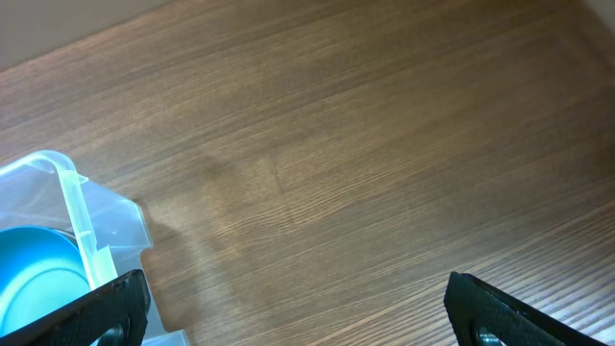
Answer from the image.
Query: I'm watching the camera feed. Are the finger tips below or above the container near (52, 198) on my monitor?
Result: below
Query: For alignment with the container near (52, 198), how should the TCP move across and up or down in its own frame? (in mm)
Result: left: 256; down: 82
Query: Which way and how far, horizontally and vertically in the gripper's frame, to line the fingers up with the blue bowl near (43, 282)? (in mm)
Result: left: 287; down: 179
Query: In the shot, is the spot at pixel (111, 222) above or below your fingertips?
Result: above
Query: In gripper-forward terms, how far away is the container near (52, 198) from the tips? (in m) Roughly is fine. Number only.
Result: 0.20
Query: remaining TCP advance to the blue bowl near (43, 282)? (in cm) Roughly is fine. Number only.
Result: 18
